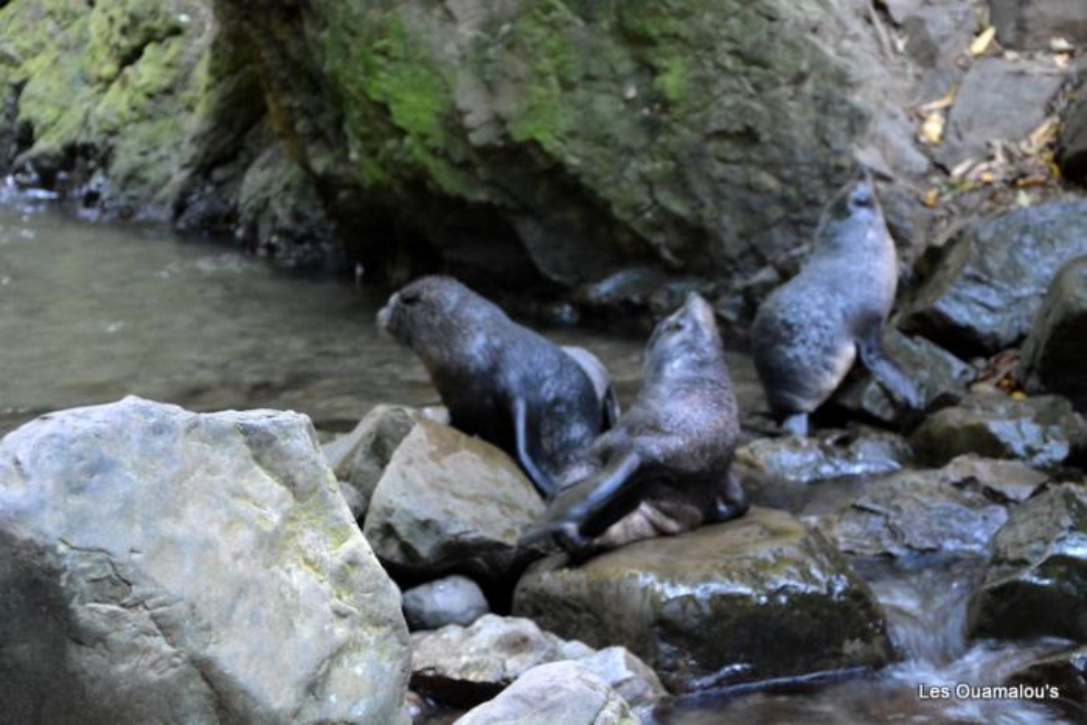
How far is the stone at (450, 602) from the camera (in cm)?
1037.2
